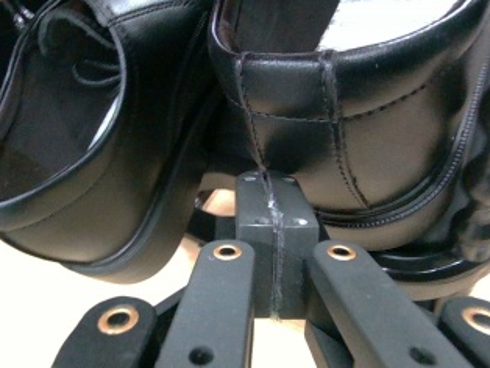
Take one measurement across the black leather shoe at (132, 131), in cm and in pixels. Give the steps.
Physical span ≈ 11.5 cm
Edge pixels: (10, 70), (203, 166)
Apparent span = √((203 − 10)² + (166 − 70)²) = 216 px
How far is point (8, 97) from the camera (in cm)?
17.9
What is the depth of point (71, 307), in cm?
31.4
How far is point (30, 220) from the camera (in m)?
0.133
